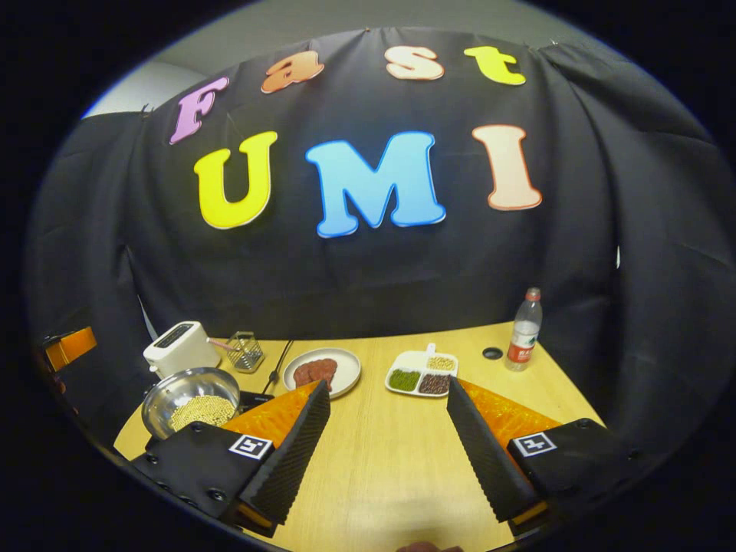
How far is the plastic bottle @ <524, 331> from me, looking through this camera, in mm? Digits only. 445
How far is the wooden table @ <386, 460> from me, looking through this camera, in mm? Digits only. 314
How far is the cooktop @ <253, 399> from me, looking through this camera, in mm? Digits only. 433
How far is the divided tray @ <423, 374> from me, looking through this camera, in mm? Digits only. 523
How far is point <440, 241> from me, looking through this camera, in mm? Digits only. 662
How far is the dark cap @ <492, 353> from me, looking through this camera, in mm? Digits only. 559
